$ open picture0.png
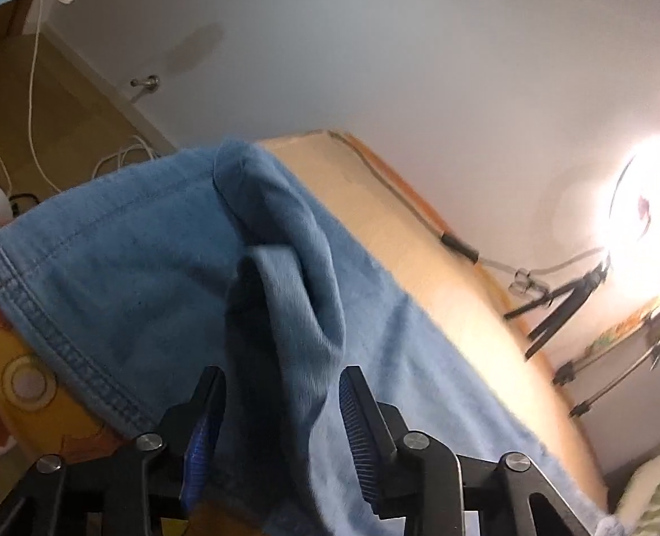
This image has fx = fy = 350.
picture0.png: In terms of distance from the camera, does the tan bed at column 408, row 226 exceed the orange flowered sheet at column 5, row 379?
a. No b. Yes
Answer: b.
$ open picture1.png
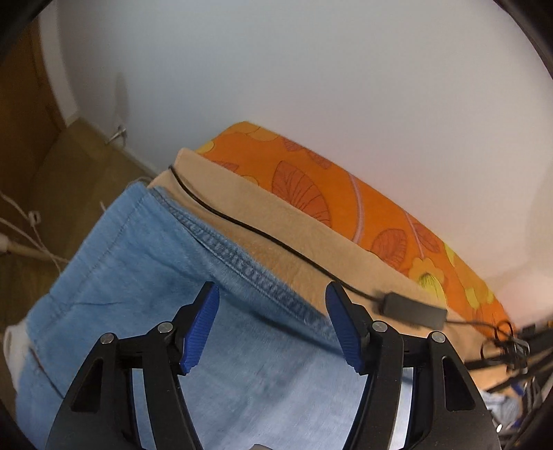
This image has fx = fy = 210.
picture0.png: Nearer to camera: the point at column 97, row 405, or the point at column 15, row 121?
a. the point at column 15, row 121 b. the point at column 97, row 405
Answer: b.
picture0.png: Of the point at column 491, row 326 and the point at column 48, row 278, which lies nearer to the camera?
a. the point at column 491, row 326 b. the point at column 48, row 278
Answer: b.
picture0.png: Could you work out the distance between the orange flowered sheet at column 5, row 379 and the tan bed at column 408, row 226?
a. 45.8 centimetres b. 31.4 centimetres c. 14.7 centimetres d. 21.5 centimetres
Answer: a.
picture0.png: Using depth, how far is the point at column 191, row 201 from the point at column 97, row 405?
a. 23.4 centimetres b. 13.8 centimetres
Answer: b.
